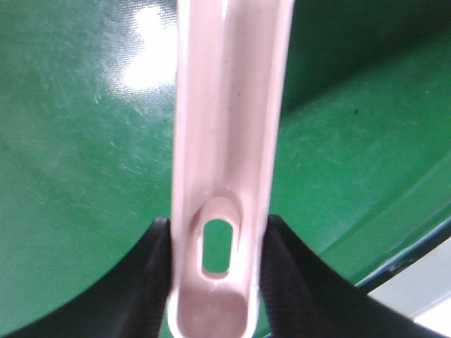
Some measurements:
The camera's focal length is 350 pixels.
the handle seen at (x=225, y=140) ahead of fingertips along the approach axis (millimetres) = 11
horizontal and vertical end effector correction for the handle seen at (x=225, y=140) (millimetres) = right by 3, then up by 33
